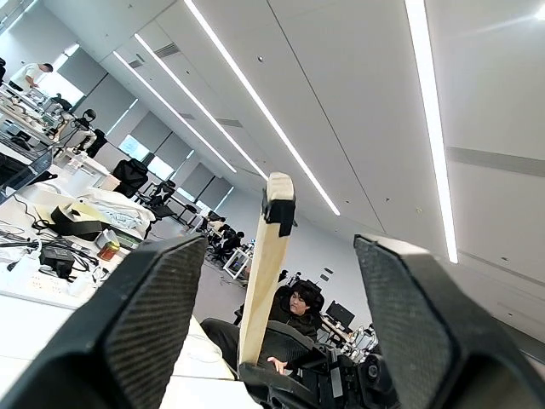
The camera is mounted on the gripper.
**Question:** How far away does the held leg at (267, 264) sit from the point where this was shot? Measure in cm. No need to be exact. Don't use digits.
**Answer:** eleven centimetres

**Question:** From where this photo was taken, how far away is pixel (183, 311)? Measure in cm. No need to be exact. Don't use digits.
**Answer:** seven centimetres

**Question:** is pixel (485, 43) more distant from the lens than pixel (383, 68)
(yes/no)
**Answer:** no

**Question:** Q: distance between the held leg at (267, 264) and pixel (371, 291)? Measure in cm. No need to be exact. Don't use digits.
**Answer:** five centimetres

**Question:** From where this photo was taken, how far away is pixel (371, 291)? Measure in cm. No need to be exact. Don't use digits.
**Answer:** eight centimetres

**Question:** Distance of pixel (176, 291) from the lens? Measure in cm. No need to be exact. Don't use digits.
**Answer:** seven centimetres

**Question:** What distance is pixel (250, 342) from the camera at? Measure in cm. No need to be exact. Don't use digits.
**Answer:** fifteen centimetres

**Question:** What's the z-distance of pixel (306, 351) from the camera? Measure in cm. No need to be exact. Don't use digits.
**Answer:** twenty centimetres

